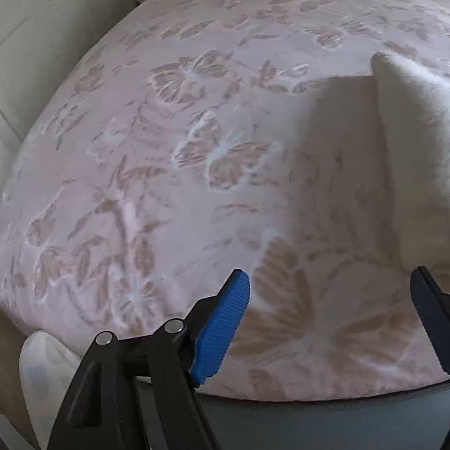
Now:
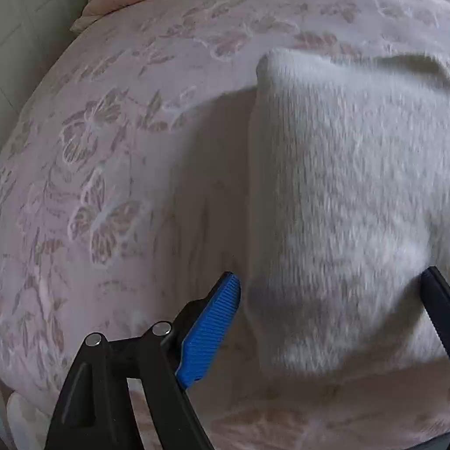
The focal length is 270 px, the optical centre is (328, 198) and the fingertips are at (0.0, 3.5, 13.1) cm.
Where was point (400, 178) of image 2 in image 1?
out of view
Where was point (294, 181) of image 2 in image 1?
[437, 138]
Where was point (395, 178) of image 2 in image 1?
out of view
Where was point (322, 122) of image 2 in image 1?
[448, 108]
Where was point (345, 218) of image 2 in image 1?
out of view
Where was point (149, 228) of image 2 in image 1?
[283, 163]
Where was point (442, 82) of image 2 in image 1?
out of view
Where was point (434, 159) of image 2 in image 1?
out of view
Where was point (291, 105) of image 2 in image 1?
[424, 92]
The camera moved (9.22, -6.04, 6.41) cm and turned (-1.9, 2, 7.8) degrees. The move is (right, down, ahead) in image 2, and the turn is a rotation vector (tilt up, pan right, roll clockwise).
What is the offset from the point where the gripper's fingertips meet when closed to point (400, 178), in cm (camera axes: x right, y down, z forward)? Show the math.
Match in image 1: out of view, so can't triangulate
Depth ≈ 13.8 cm
Right of the camera = (x − centre x) × depth / focal length = (400 − 328) × 13.8 / 270 = 3.7 cm
Down from the camera = (y − centre y) × depth / focal length = (178 − 198) × 13.8 / 270 = -1.0 cm
Offset = (right, down, depth) − fingertips = (3.7, -1.0, 13.8) − (0.0, 3.5, 13.1) = (3.7, -4.5, 0.7) cm
Between the fingers? no
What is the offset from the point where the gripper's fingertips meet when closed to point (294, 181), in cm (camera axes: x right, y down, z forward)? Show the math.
Match in image 1: (437, 138)
Lens distortion: too large to triangulate
Depth ≈ 13.7 cm
Right of the camera = (x − centre x) × depth / focal length = (294 − 328) × 13.7 / 270 = -1.7 cm
Down from the camera = (y − centre y) × depth / focal length = (181 − 198) × 13.7 / 270 = -0.9 cm
Offset = (right, down, depth) − fingertips = (-1.7, -0.9, 13.7) − (0.0, 3.5, 13.1) = (-1.7, -4.4, 0.6) cm
Between the fingers? no
